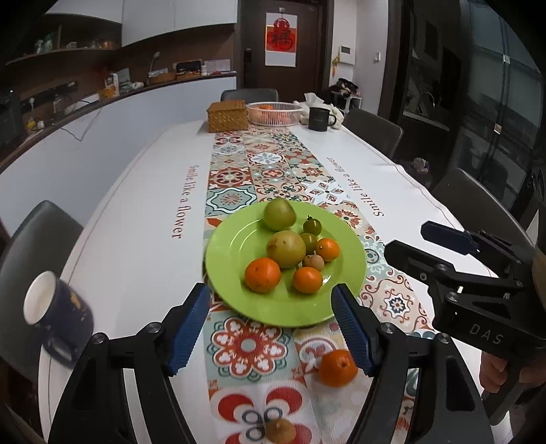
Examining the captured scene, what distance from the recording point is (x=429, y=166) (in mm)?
1772

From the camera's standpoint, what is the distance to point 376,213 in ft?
1.254

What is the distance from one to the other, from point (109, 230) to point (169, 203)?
5.55 inches

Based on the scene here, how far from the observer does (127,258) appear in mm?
281

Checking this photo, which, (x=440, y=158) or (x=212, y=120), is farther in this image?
(x=440, y=158)

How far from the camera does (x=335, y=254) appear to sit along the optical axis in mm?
268

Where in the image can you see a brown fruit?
[280, 431]

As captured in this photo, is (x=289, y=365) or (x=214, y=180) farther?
(x=214, y=180)

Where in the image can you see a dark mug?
(56,316)

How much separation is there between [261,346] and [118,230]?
33.4cm

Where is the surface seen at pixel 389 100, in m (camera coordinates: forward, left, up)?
(1.370, -1.054, 1.169)

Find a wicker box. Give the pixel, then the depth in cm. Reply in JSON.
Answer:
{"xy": [228, 116], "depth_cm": 70.6}

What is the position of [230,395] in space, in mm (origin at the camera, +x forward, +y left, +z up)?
(160, 40, -162)

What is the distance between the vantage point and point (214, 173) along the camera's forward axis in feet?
1.571

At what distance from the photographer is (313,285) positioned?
234mm

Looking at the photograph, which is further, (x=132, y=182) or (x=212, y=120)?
(x=212, y=120)

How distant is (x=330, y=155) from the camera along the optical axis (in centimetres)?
58.9

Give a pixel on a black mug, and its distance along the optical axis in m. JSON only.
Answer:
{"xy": [319, 119], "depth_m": 0.750}

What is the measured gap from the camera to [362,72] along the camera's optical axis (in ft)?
4.980

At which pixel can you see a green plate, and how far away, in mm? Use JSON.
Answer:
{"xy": [232, 253], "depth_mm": 282}

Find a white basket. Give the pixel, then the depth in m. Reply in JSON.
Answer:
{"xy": [275, 113], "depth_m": 0.763}

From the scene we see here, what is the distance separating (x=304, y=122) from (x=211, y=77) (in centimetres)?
117.1

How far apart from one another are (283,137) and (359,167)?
0.295 meters
